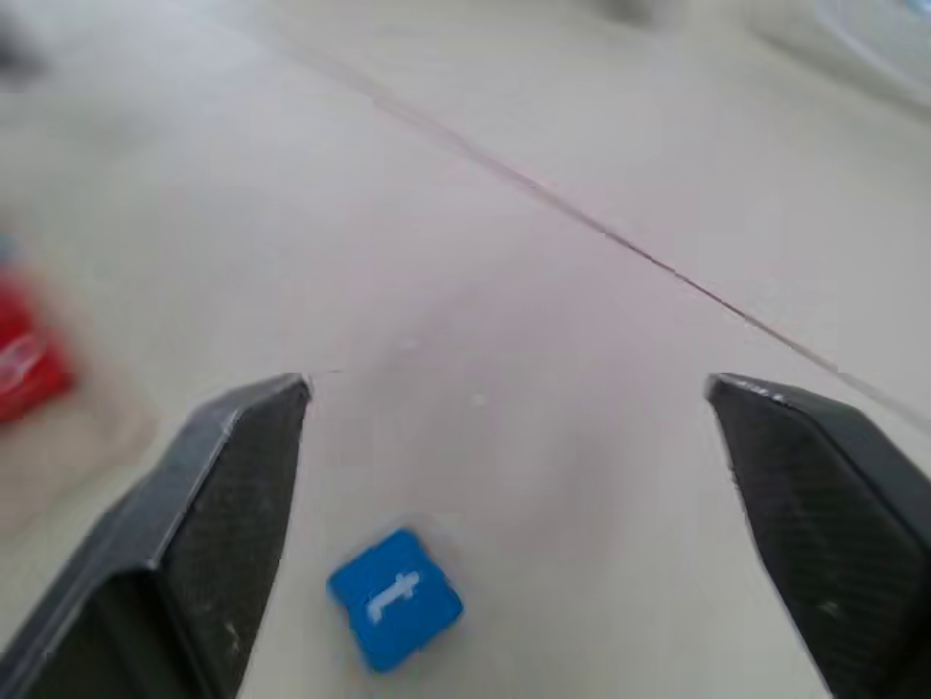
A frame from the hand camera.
How wide is the blue block seen at (399, 600) where the fingers would close on it? No need to be exact.

3 cm

please estimate depth for the blue block seen at (399, 600)
No need to be exact.

15 cm

